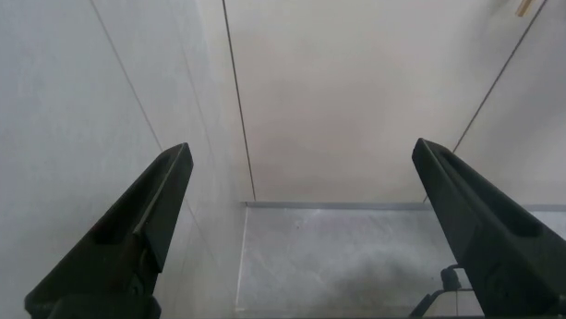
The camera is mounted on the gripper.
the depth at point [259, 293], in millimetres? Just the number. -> 653
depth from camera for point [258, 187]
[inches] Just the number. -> 25
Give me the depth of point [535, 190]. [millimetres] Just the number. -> 690
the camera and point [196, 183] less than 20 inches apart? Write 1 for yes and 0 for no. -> 1
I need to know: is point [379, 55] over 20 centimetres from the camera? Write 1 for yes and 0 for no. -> 1
